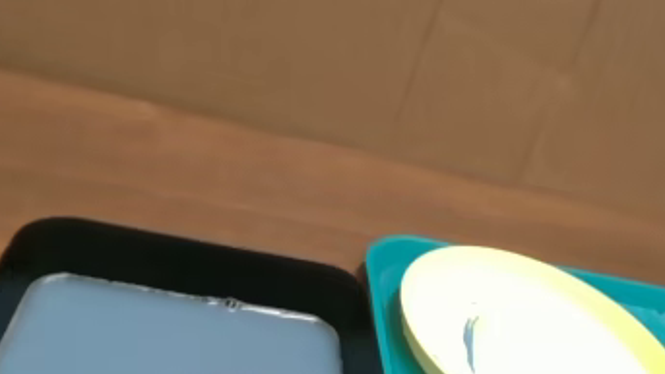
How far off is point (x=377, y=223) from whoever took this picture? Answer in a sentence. The z-distance from the camera to point (x=377, y=223) is 0.514 m.
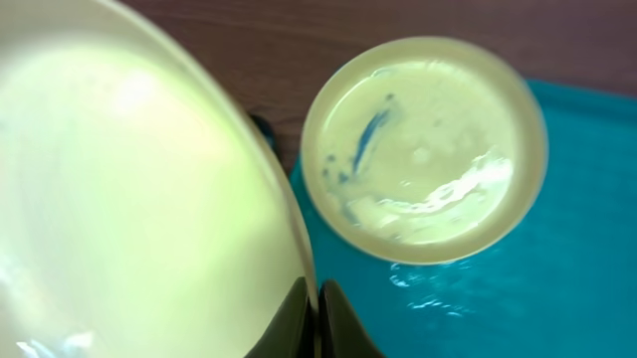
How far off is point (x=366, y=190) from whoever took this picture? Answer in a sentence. The z-distance from the camera to point (x=366, y=190) is 0.279 m.
